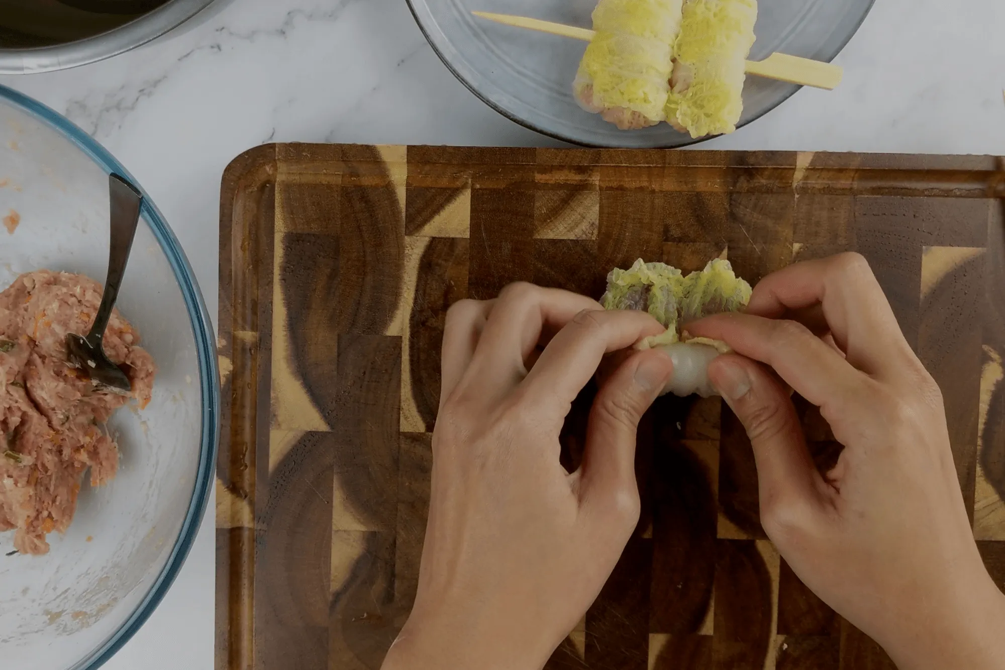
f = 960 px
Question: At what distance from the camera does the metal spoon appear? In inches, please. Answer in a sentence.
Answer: It's roughly 15.2 inches from the lens.

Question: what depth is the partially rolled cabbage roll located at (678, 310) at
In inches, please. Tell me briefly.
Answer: Approximately 16.6 inches.

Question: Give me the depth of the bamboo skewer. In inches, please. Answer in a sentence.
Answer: I'd estimate 15.6 inches.

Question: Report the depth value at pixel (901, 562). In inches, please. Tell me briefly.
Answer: Maybe 14.1 inches.

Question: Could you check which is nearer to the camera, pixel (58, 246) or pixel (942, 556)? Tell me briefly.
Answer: Pixel (942, 556).

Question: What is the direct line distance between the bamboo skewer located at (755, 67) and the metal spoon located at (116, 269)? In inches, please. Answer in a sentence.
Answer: That's roughly 10.8 inches.

